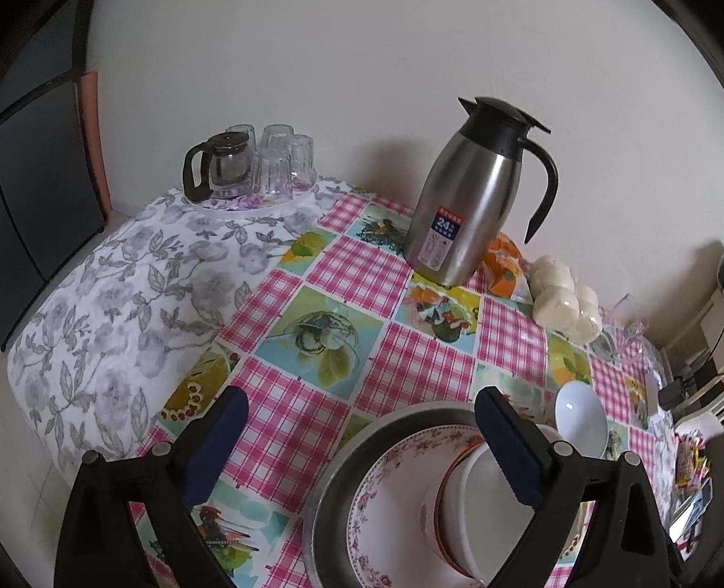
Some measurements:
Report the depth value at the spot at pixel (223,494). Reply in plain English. I'd estimate 19 centimetres.
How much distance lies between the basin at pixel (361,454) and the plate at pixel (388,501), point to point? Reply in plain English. I'd say 5 centimetres.
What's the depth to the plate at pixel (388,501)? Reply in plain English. 19 centimetres, roughly.
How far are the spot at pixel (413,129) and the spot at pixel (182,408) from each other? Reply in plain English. 56 centimetres or so.
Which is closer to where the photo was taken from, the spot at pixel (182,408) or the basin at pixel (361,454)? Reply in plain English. That's the basin at pixel (361,454).
